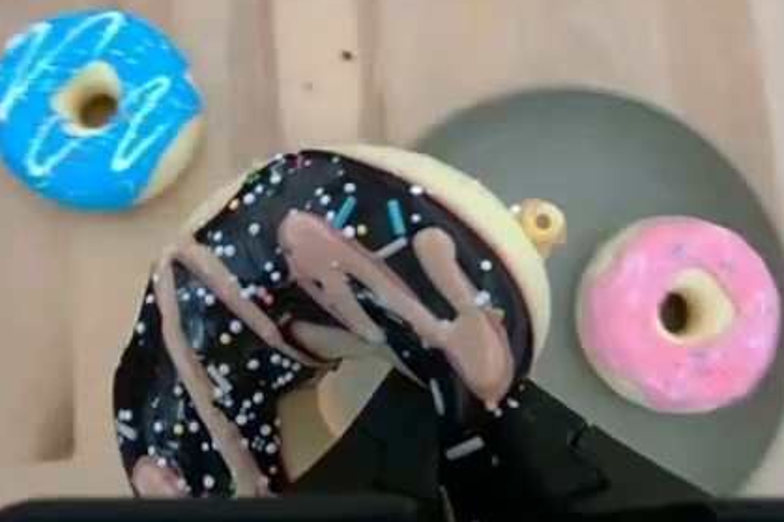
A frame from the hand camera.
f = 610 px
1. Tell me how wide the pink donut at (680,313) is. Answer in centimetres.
8.2 cm.
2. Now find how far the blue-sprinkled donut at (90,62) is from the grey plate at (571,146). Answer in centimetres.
20.6 cm.
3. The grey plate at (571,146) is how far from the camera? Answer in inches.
10.7 in.
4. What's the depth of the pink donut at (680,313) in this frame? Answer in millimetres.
246 mm.
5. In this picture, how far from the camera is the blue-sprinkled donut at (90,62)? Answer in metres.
0.242 m.
